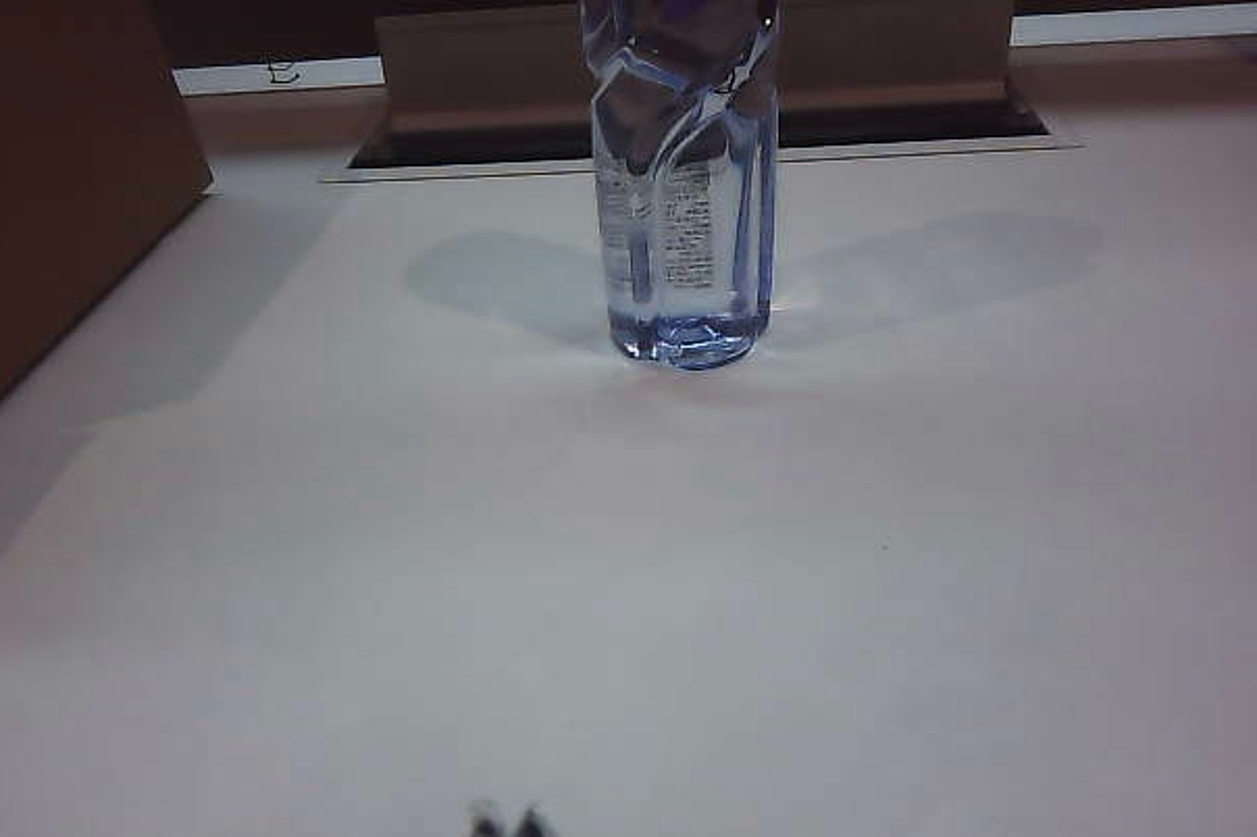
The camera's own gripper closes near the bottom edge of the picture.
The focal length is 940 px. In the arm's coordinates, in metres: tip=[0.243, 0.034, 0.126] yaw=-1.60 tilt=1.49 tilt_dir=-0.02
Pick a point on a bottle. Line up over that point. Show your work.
Bottle: pixel (677, 38)
Spot straight below the gripper: below the picture
Offset right in the picture ≈ 0.027 m
Offset up in the picture ≈ 0.242 m
Picture right, in the arm's axes = (cos(yaw), sin(yaw)) = (cos(-1.60), sin(-1.60)) = (-0.029, -1.000)
Picture up, in the arm's axes = (-sin(yaw), cos(yaw)) = (1.000, -0.029)
Move = offset right × picture right + offset up × picture up = 0.027 × (-0.029, -1.000) + 0.242 × (1.000, -0.029) = (0.241, -0.034) m
New position = tip + move = (0.243, 0.034) + (0.241, -0.034) = (0.484, 0.000) m
Distance to move = √(0.241² + (-0.034)²) = 0.243 m
Lined up before the move (within 0.02 m)? 0.243 ≥ 0.02, so no
